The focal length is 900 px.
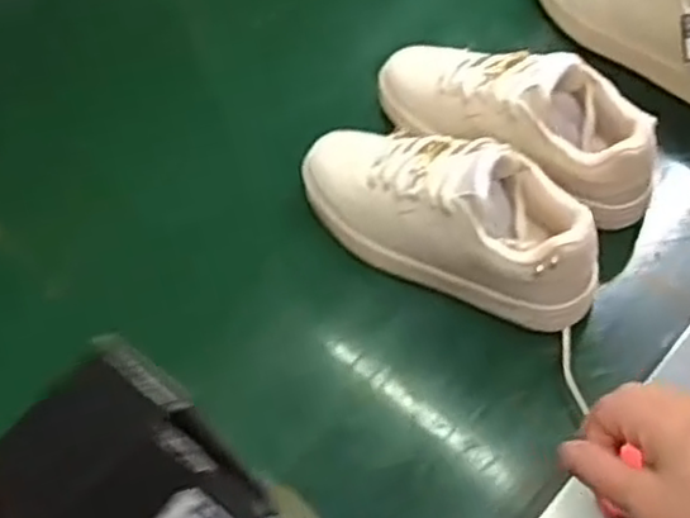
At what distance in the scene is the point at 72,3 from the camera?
0.923 m

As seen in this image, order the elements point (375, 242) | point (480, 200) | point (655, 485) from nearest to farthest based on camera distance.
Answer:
point (655, 485), point (480, 200), point (375, 242)

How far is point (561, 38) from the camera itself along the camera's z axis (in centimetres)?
81.0

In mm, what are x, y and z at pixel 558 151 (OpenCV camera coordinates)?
(161, -81, 661)

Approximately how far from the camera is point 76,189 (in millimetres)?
796

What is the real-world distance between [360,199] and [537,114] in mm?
149

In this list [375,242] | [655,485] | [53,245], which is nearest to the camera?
[655,485]

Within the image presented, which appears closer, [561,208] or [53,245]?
[561,208]

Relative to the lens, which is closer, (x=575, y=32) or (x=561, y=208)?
(x=561, y=208)

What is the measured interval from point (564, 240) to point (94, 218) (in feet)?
1.300

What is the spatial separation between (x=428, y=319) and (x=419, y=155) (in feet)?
0.436

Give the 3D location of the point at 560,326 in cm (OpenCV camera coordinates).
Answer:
(15.6, 4.9, 64.1)

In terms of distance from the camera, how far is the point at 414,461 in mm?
646

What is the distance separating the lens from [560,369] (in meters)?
0.645

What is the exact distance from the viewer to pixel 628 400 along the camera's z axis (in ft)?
1.407

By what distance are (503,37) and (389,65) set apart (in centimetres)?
13.6

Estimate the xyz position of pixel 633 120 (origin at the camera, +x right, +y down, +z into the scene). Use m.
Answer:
(0.218, -0.104, 0.654)

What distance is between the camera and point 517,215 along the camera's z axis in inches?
26.33

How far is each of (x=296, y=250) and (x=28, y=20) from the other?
38.1 cm

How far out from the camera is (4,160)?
2.730 ft

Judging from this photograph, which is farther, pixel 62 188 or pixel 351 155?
pixel 62 188

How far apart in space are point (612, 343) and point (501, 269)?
0.408 feet

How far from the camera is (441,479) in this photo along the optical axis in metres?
0.634
